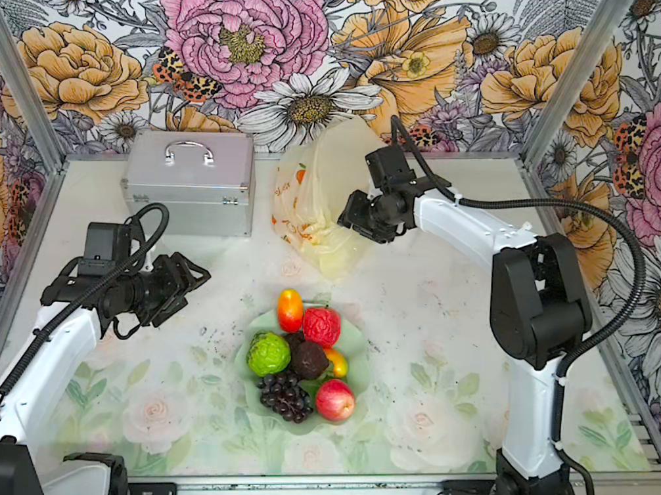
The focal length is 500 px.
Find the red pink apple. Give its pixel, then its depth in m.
(334, 396), 0.765 m
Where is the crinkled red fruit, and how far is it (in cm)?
(321, 325), 85.1 cm
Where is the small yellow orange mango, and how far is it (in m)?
(339, 364), 0.844 m
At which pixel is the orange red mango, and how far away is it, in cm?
(290, 301), 87.0 cm
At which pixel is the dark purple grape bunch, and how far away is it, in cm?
(282, 393), 79.8 cm
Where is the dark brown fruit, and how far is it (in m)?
(309, 361), 0.804 m
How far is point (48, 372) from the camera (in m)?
0.49
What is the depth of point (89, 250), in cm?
65.9
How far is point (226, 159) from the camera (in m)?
1.02
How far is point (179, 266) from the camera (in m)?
0.76
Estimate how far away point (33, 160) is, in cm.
118.8
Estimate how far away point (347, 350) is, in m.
0.88
